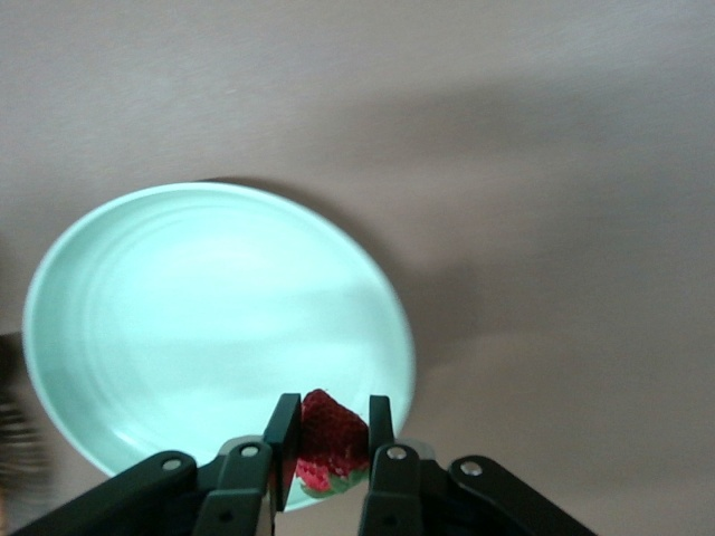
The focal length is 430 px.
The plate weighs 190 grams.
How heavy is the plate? 190 grams
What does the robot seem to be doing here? Moving a strawberry to or from a plate.
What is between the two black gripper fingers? A red strawberry is between the gripper fingers.
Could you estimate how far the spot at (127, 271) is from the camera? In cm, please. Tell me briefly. Looks like 22.6 centimeters.
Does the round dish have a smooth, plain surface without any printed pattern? Yes, its surface is plain with no printed pattern.
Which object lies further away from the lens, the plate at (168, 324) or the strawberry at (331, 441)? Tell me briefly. The plate lies farther out.
